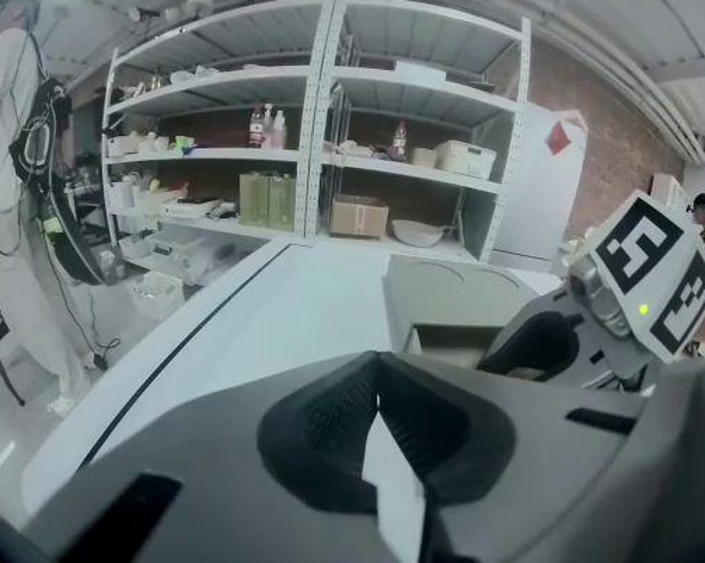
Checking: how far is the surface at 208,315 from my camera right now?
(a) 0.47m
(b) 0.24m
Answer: (b)
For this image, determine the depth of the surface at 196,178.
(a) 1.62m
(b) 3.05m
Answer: (a)
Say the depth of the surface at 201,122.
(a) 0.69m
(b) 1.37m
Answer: (b)
